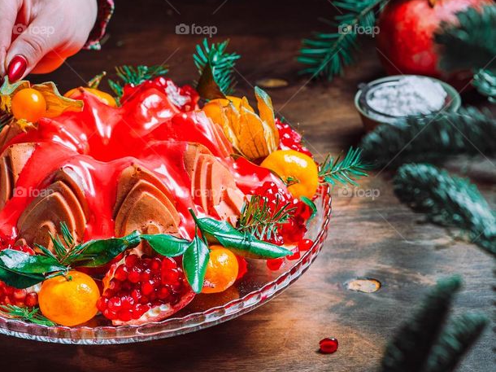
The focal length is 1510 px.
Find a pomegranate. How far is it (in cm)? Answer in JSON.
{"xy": [143, 290], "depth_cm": 104.0}
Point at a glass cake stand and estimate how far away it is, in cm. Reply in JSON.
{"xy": [149, 331], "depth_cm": 102.5}
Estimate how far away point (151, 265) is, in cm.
104.7
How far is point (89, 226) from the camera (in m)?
1.091
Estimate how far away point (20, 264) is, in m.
1.047
